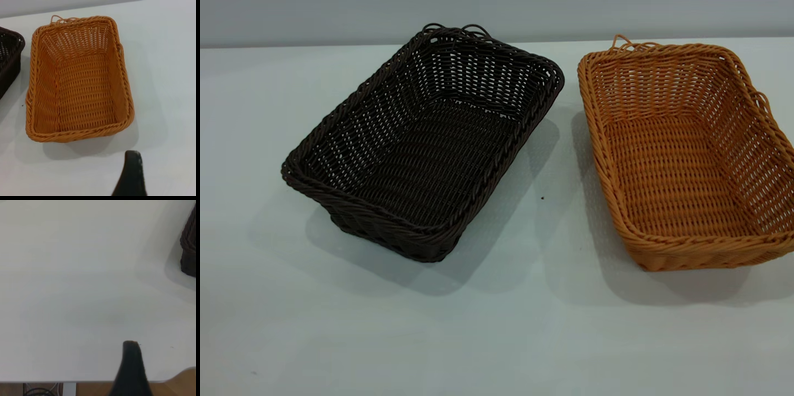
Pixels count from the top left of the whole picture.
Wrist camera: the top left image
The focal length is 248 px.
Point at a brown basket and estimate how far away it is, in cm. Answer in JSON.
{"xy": [79, 81], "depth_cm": 59.2}
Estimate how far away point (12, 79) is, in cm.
60.2
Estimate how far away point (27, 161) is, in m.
0.50
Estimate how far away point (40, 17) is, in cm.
74.2
